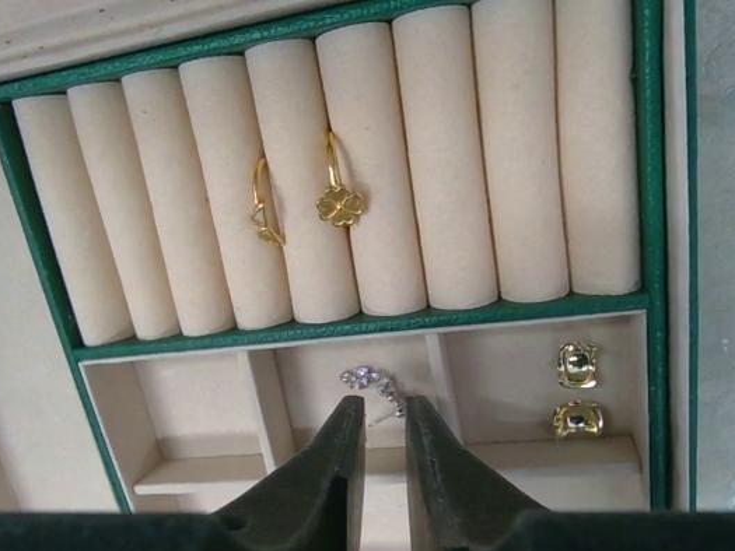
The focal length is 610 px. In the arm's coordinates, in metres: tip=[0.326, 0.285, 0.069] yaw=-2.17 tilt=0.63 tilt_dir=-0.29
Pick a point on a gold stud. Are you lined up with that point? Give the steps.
Gold stud: at (578, 413)
Spot straight below the gripper: (395, 387)
Error right in the image ≈ 0.047 m
Error up in the image ≈ -0.002 m
Image right, in the arm's axes = (cos(yaw), sin(yaw)) = (cos(-2.17), sin(-2.17)) = (-0.564, -0.826)
Image up, in the arm's axes = (-sin(yaw), cos(yaw)) = (0.826, -0.564)
Move = error right × image right + error up × image up = 0.047 × (-0.564, -0.826) + (-0.002) × (0.826, -0.564) = (-0.028, -0.038) m
Goal = tip + move = (0.326, 0.285) + (-0.028, -0.038) = (0.298, 0.247) m
Distance to move = √((-0.028)² + (-0.038)²) = 0.047 m
Lined up (within 0.02 m)? 0.047 ≥ 0.02, so no
